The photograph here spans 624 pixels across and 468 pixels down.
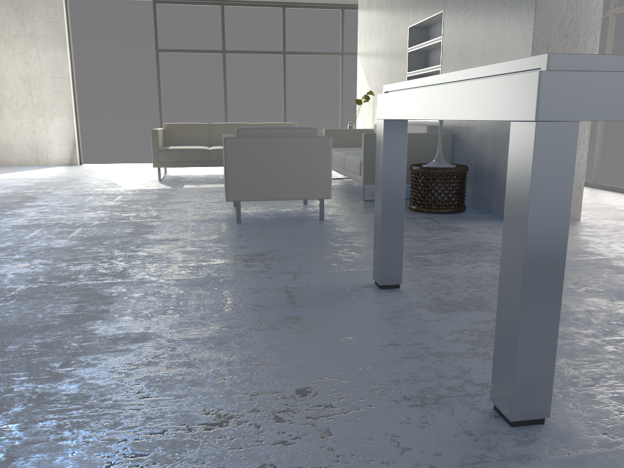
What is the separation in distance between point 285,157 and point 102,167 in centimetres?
527

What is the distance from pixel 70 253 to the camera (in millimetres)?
2944

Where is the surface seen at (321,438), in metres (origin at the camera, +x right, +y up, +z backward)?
(0.02, -0.47, -1.25)

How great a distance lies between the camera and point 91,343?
5.81 ft

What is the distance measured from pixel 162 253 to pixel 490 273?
1.71m

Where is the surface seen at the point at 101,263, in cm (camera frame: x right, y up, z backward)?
(-107, -15, -275)

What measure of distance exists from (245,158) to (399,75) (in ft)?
10.2

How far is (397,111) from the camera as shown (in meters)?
2.00

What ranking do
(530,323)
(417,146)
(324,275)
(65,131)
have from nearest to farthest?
1. (530,323)
2. (324,275)
3. (417,146)
4. (65,131)

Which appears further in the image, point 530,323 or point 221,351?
point 221,351

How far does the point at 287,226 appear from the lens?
12.1 feet

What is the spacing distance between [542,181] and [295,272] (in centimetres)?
156

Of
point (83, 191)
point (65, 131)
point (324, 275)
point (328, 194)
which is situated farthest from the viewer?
point (65, 131)

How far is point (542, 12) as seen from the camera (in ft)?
11.5

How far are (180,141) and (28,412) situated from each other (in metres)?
5.81

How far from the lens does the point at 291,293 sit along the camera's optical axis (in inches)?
89.7

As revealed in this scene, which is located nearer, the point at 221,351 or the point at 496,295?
the point at 221,351

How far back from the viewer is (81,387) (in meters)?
1.49

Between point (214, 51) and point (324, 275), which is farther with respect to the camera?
point (214, 51)

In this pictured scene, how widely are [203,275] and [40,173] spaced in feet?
18.4

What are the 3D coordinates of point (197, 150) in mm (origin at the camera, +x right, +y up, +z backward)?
(-1347, 982, -6335)

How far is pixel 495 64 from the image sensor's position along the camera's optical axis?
4.37 ft

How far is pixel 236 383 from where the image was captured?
1506mm
